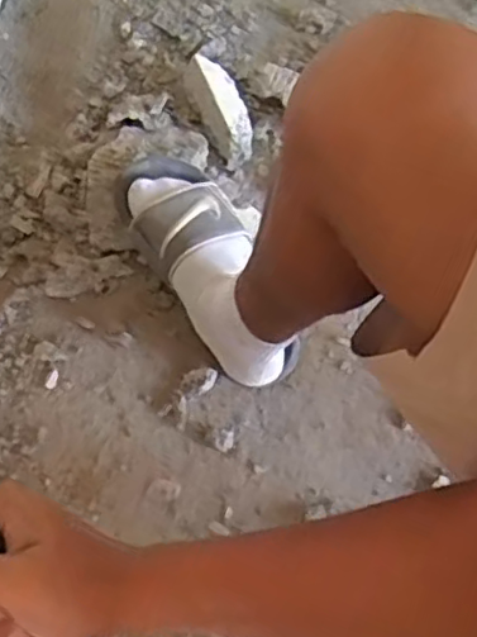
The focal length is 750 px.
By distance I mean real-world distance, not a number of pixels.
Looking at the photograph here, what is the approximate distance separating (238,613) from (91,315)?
0.45m

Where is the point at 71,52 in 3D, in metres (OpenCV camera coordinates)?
(-0.202, -0.321, 0.868)

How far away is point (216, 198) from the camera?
75.6 cm

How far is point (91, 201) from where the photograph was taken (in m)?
0.80

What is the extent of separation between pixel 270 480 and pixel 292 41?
20.48 inches

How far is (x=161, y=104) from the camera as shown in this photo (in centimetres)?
83.8

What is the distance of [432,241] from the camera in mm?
348

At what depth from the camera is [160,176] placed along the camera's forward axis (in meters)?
0.76

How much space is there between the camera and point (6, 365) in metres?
0.75

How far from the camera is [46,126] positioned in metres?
0.83

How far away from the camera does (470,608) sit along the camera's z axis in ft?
1.19

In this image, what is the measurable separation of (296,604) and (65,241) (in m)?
0.51

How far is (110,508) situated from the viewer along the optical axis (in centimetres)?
72.2

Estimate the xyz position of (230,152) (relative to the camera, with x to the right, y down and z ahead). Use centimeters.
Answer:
(-1.0, -18.8, 83.8)

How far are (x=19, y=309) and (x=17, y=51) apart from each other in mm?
328

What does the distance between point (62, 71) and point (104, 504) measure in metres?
0.50

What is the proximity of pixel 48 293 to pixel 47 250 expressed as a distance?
0.05m

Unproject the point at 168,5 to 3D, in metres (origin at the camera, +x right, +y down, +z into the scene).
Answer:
(-0.087, -0.388, 0.899)
